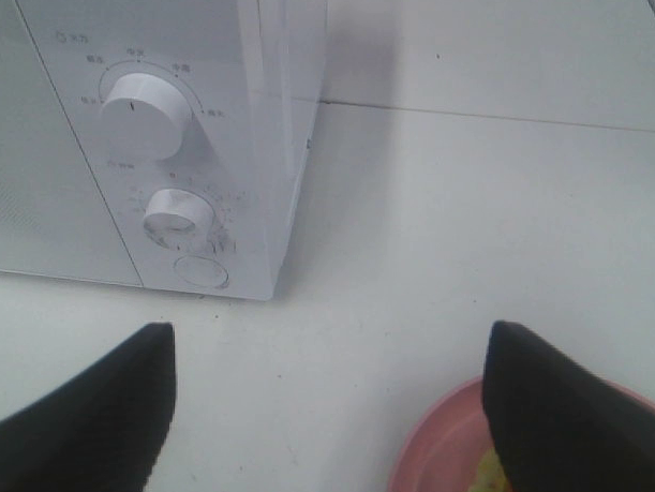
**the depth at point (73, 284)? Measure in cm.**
40.7 cm or so.

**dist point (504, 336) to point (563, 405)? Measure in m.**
My estimate is 0.024 m.

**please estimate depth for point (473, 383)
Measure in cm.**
Roughly 32.9 cm from the viewpoint.

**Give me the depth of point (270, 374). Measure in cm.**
Close to 36.4 cm.

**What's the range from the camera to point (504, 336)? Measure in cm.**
I'd estimate 11.2 cm.

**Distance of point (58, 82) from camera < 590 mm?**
Yes

